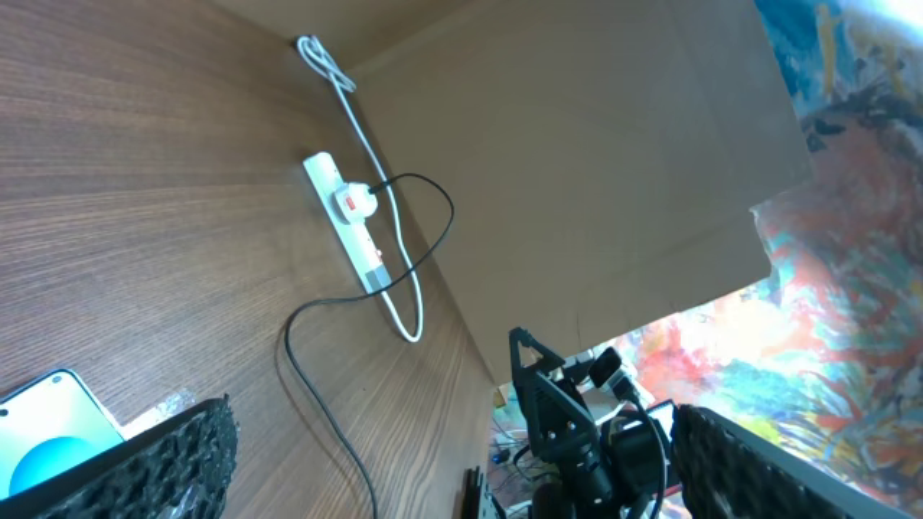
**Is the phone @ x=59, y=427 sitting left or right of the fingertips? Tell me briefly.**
That's left.

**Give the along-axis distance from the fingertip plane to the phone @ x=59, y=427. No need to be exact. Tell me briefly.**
Around 0.09 m to go.

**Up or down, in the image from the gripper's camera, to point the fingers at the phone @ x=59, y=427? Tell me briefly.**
It's down.

